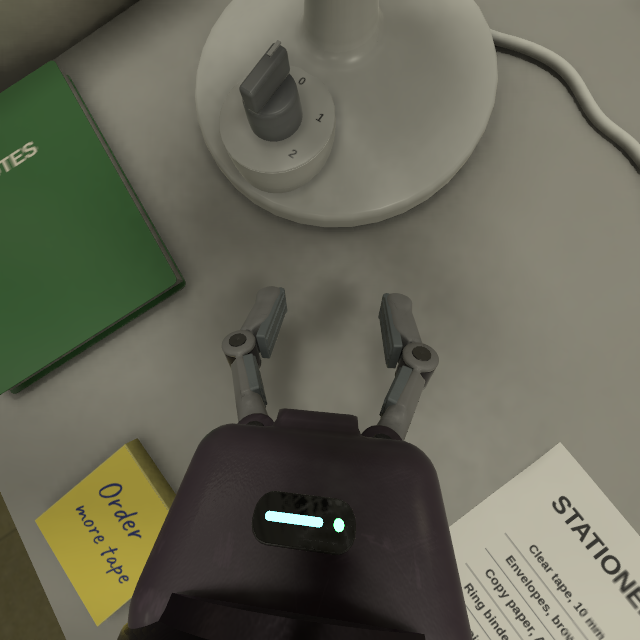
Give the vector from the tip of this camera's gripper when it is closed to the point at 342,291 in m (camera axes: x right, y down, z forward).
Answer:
(0.010, -0.015, 0.048)

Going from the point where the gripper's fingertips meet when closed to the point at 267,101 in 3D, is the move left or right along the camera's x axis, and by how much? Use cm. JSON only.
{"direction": "left", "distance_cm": 3.3}

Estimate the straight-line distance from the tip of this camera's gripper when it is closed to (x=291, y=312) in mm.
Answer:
56

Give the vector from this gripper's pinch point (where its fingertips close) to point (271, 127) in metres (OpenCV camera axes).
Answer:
(-0.032, -0.101, 0.013)

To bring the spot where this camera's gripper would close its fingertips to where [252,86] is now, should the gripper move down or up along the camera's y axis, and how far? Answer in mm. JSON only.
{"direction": "up", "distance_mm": 107}

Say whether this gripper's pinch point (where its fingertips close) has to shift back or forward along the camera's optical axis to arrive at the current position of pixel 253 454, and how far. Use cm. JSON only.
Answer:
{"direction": "back", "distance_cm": 6.6}

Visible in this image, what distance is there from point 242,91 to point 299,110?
32 mm

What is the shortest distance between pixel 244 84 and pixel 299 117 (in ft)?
0.10

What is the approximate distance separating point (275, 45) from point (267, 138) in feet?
0.12

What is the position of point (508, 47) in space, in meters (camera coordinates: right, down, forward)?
(0.134, -0.194, 0.174)

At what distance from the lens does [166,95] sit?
0.634ft

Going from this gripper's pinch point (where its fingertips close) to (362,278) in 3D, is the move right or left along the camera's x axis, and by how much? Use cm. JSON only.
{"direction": "right", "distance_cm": 2.3}

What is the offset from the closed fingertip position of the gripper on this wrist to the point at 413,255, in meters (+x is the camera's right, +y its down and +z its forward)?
(0.058, -0.040, 0.047)

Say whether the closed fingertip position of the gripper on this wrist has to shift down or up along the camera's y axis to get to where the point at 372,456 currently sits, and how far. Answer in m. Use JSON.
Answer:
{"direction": "down", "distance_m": 0.034}

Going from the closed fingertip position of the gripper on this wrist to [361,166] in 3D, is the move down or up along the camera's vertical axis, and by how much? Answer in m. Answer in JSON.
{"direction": "up", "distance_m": 0.091}

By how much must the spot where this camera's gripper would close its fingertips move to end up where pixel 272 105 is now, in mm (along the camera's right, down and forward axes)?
(-31, -108, 8)

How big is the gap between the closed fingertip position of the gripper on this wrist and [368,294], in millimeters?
56

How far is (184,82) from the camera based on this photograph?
0.634 feet

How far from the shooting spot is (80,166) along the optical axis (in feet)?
0.59

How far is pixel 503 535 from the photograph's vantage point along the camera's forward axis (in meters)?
0.15
